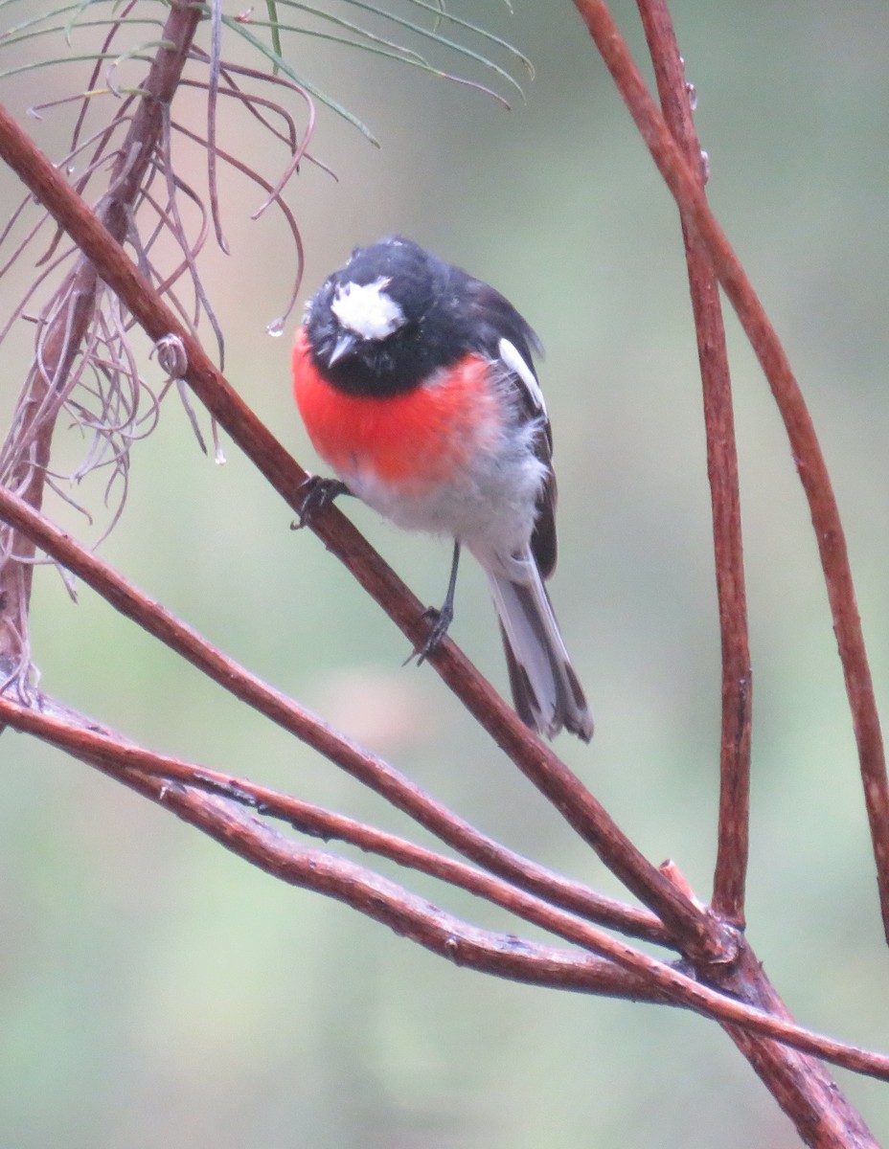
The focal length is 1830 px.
The bird has a depth from the camera of 37.7 cm.
Between the spot at x=549, y=127 and the spot at x=724, y=901, the nearer to the camera turns out to be the spot at x=724, y=901.
From the viewpoint of this photo, the spot at x=627, y=436 is 49.4 cm away.
The spot at x=103, y=818 has a depth from the camera of 46.4 cm.
The distance from the spot at x=627, y=436 to the bird at x=444, y=442 is 12.8 cm.
